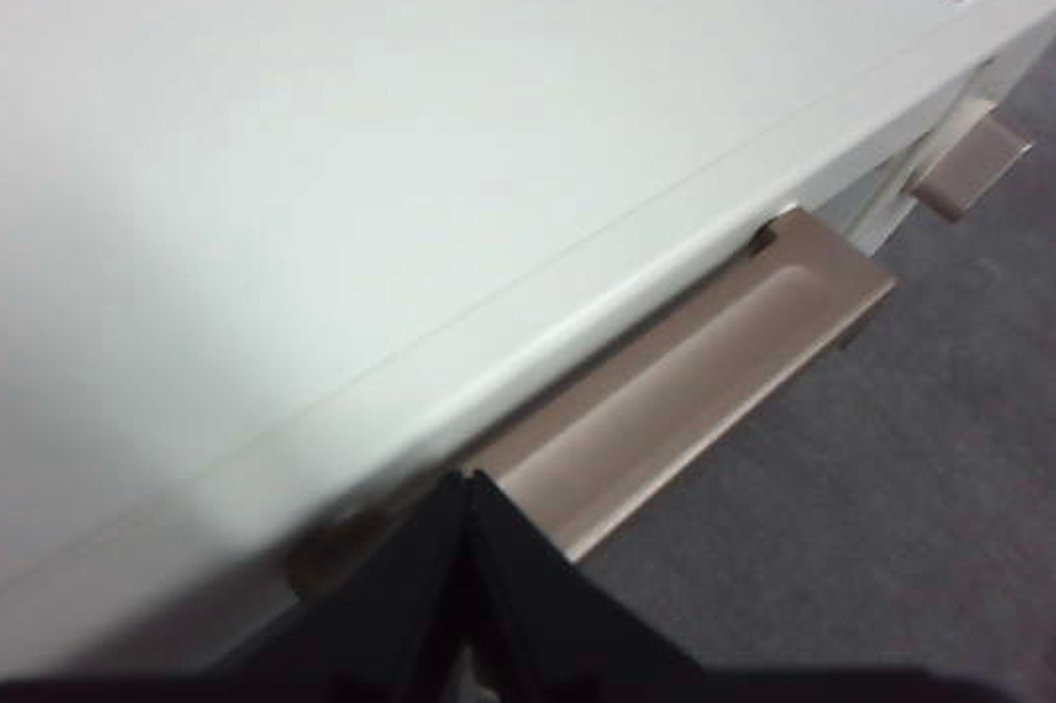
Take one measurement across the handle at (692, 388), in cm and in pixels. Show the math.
Physical size ≈ 2.3 cm
Edges: (646, 333), (727, 430)
Size in pixels = sqrt((727 - 646)^2 + (430 - 333)^2) = 126 px
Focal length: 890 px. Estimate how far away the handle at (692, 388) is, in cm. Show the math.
Depth = focal length * physical size / size in pixels = 890 * 2.3 / 126 = 16.2 cm
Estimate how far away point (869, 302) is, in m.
0.184
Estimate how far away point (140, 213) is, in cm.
15.0
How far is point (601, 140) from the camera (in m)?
0.180
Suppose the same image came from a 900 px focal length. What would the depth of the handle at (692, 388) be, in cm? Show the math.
Depth = focal length * physical size / size in pixels = 900 * 2.3 / 126 = 16.4 cm
